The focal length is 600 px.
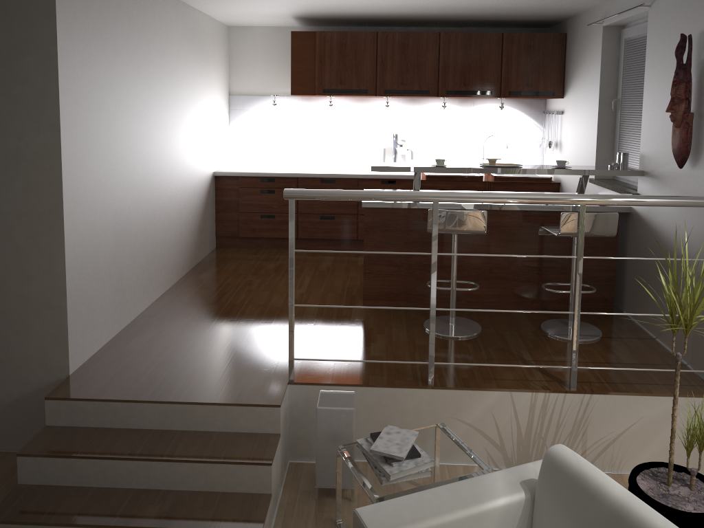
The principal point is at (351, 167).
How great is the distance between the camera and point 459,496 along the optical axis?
6.93 ft

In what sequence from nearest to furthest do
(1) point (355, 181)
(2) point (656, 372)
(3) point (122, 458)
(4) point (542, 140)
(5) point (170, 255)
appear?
(3) point (122, 458) → (2) point (656, 372) → (5) point (170, 255) → (1) point (355, 181) → (4) point (542, 140)

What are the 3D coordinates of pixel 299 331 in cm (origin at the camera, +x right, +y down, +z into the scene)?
(-35, 108, 399)

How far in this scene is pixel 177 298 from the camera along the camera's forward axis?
462 cm

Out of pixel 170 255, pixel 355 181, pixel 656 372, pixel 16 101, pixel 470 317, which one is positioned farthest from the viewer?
pixel 355 181

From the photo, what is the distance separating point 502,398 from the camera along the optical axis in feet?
10.5

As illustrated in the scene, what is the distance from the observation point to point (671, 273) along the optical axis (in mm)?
2492

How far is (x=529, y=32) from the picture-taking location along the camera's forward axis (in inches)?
232

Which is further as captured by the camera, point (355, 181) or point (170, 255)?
point (355, 181)

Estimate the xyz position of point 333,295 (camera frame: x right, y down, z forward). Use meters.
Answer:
(-0.14, 1.01, 4.73)

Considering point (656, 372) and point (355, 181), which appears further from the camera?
point (355, 181)

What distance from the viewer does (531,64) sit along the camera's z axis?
5.92m

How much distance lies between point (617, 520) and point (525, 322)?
2401mm

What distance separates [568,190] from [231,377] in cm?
379

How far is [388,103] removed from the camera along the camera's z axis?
613cm

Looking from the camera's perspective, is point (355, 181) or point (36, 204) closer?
point (36, 204)

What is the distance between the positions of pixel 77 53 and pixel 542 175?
4.68 metres

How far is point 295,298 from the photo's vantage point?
4.65 metres

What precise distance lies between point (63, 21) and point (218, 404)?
2.14 meters

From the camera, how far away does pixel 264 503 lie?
8.91ft

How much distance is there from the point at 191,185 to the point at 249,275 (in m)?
0.96

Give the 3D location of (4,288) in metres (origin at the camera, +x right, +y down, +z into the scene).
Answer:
(-1.88, 0.65, 3.26)

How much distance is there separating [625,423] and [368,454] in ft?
4.95
